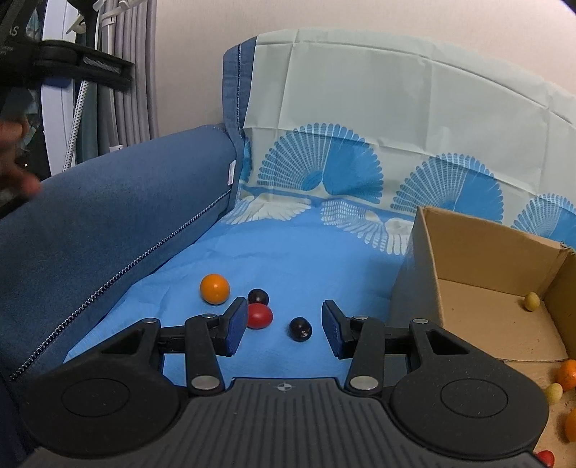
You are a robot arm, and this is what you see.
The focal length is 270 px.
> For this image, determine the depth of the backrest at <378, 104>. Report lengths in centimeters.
48.1 centimeters
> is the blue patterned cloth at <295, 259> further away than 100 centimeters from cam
no
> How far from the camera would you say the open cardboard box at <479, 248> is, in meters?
0.296 meters
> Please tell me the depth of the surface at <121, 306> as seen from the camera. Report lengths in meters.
0.297 meters
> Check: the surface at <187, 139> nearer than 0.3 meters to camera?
no
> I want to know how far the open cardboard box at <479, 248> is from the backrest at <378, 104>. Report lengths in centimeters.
35.3 centimeters
